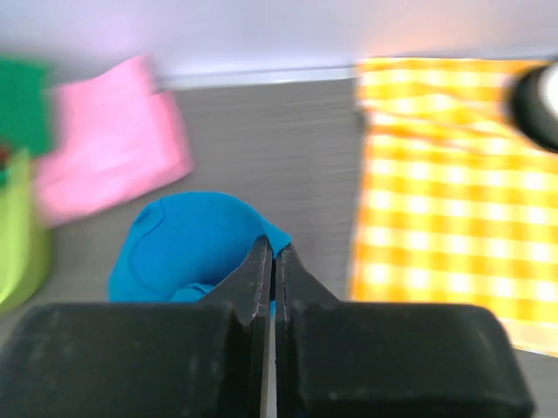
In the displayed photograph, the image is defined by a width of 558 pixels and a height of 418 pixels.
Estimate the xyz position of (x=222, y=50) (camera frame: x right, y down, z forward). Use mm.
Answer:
(-88, -242, 517)

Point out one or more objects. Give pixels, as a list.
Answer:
- blue cloth (196, 244)

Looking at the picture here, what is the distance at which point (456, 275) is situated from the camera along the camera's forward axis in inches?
17.15

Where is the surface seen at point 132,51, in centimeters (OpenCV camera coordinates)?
(-22.5, -23.8, 51.3)

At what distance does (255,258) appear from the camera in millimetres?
116

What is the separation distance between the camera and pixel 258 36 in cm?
49.4

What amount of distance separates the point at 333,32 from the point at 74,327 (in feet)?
1.772

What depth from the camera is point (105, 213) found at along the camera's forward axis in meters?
0.483

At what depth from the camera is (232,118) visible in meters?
0.524

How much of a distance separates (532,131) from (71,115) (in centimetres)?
65.6

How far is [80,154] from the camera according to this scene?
0.476 meters

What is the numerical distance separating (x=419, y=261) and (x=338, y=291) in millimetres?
113

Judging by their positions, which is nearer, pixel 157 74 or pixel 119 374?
pixel 119 374

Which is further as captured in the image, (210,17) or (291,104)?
(291,104)

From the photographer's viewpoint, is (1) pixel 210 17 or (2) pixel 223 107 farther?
(2) pixel 223 107

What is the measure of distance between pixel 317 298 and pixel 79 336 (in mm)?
60

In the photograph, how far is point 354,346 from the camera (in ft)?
0.105

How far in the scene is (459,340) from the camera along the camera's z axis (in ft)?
0.106
